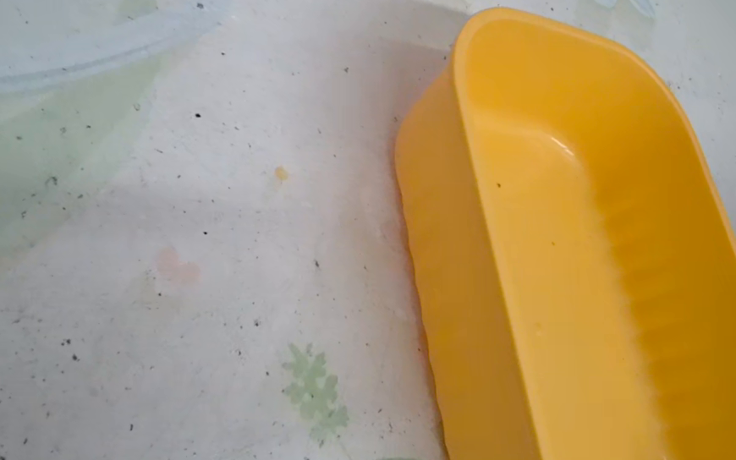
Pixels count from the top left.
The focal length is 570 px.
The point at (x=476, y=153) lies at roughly 0.21 metres from the camera.
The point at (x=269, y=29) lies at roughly 0.26 metres from the camera.
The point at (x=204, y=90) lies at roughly 0.23 metres from the camera.
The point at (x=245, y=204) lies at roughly 0.22 metres from the camera.
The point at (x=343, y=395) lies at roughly 0.22 metres from the camera.
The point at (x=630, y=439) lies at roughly 0.30 metres from the camera.
